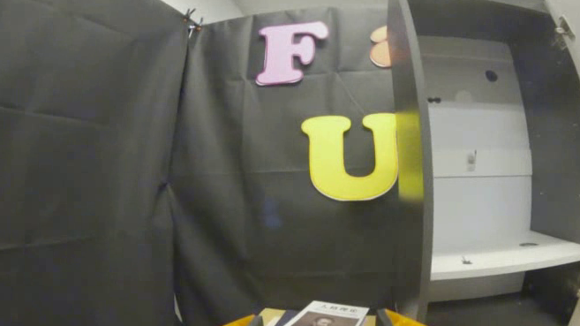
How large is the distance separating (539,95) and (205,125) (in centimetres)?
113.1

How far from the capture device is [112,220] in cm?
76.5

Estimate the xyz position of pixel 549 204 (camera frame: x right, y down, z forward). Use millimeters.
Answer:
(630, 100, 461)

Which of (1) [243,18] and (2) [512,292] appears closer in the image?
(2) [512,292]

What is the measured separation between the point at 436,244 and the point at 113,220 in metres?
0.95

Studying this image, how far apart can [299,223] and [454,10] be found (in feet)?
2.85

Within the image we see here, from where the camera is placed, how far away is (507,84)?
61.2 centimetres

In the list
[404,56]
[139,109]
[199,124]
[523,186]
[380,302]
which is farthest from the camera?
[199,124]

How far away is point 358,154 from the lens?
0.93m

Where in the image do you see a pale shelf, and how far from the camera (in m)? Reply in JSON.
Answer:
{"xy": [507, 258], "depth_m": 0.352}

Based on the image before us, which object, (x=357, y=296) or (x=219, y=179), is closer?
(x=357, y=296)

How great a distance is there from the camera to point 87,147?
2.339 ft

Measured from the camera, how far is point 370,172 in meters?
0.91

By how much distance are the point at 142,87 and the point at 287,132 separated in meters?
0.60

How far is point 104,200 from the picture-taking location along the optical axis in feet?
2.47

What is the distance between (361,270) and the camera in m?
0.86

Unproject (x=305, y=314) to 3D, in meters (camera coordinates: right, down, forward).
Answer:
(0.030, 0.443, 0.629)

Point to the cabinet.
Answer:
[414, 154]

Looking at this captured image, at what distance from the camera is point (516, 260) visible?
0.33 metres
